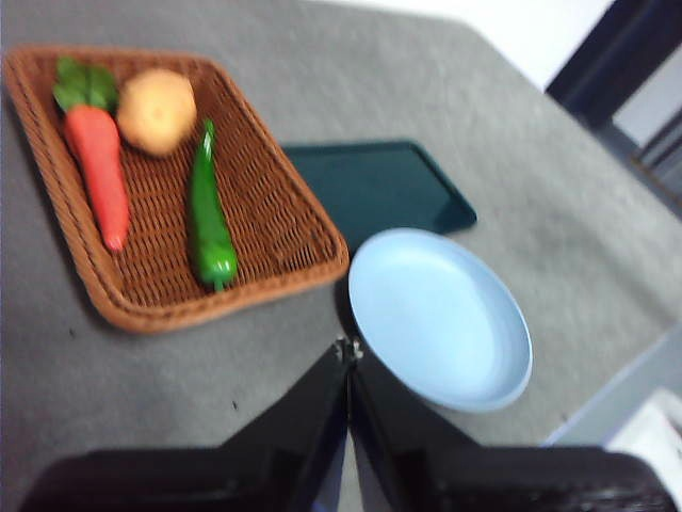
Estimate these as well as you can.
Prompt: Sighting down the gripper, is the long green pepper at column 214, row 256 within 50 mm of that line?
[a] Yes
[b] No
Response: [b] No

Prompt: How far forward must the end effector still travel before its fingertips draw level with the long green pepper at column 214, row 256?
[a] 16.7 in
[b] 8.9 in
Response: [b] 8.9 in

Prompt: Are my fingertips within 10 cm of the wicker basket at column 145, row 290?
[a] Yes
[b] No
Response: [b] No

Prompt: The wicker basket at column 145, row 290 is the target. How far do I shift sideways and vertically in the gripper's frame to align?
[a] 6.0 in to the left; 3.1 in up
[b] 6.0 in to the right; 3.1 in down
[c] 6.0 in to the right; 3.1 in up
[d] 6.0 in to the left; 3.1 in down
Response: [d] 6.0 in to the left; 3.1 in down

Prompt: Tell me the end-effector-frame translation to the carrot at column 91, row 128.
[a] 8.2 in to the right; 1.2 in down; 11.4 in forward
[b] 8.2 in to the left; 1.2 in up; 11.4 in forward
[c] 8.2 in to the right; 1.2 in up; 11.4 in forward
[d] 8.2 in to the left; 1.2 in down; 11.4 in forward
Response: [b] 8.2 in to the left; 1.2 in up; 11.4 in forward

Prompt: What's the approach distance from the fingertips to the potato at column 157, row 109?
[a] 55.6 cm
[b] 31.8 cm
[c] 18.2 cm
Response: [b] 31.8 cm

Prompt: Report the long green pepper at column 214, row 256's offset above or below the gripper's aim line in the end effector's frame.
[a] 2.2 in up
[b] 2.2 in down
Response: [b] 2.2 in down

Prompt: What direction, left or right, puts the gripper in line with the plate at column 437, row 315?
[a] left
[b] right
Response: [b] right

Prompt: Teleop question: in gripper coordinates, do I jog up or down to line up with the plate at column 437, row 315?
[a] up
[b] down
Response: [b] down

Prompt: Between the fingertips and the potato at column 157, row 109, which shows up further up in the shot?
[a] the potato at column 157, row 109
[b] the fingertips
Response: [a] the potato at column 157, row 109

